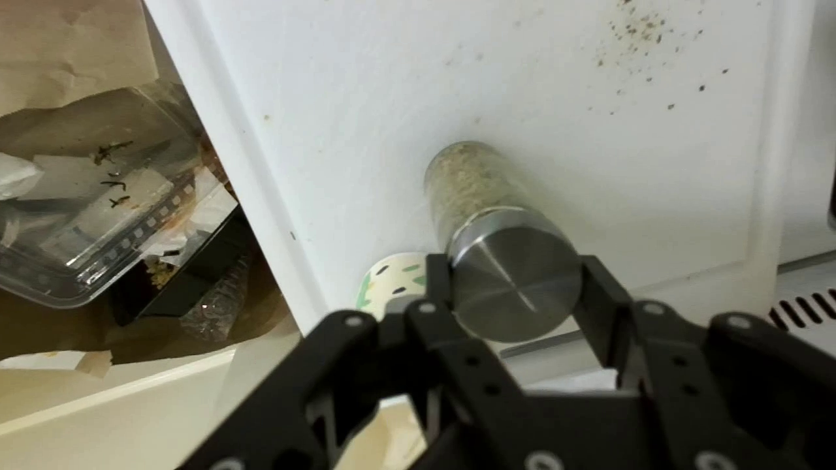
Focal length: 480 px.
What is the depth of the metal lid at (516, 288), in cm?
15.6
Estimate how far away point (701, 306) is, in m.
0.300
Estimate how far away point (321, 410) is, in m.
0.094
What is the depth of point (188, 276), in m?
0.420
